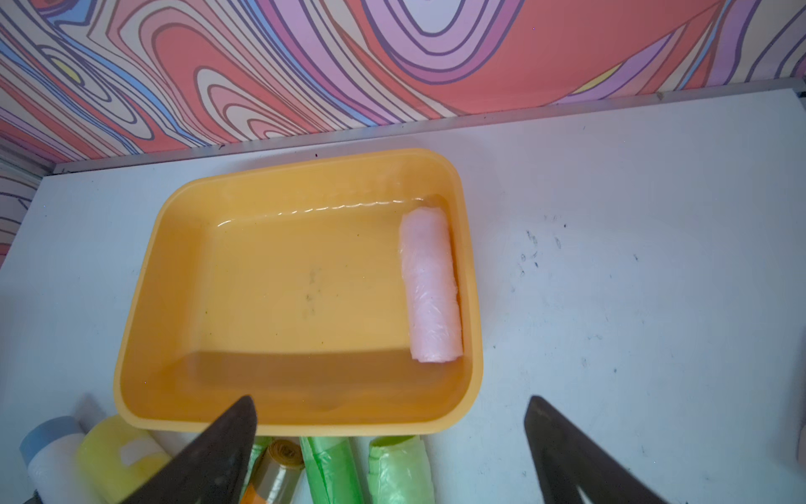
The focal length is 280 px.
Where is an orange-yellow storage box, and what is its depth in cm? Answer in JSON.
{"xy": [144, 306], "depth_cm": 31.0}
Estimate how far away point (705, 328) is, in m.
0.265
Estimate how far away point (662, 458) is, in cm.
24.1
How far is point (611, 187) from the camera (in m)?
0.323
